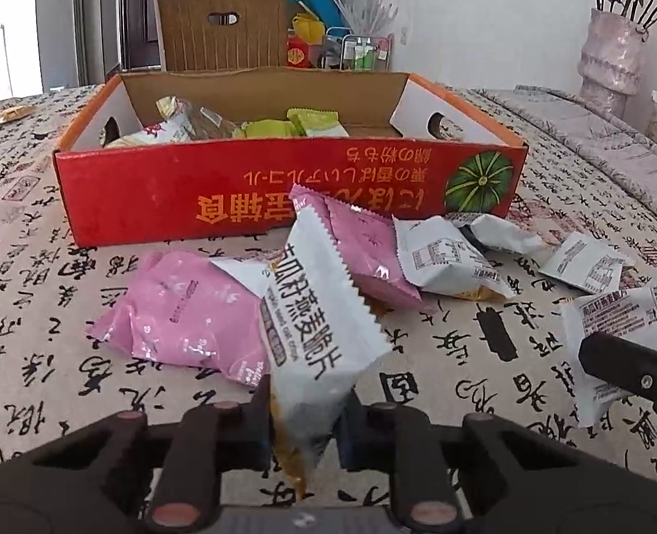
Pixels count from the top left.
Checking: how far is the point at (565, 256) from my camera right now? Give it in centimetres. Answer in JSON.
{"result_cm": 29.4}

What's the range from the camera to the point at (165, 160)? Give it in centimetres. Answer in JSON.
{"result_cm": 23.9}

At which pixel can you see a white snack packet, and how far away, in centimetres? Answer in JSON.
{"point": [315, 332], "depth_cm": 10.0}

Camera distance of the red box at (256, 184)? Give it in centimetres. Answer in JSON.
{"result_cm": 26.4}

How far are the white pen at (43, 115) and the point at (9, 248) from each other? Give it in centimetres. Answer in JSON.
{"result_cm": null}

